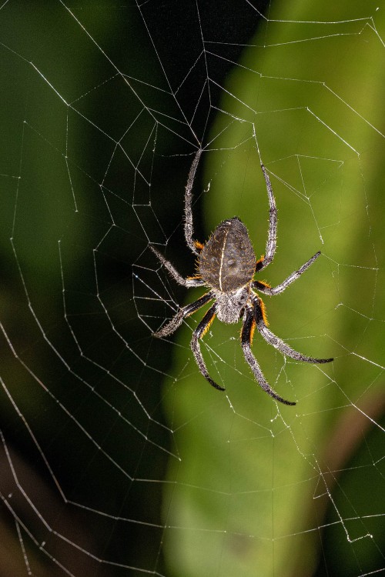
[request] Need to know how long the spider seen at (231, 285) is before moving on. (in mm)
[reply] I'd guess 47 mm.
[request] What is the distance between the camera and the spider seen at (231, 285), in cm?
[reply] The depth is 12.6 cm.
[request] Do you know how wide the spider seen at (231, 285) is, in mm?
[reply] I'd put it at 33 mm.
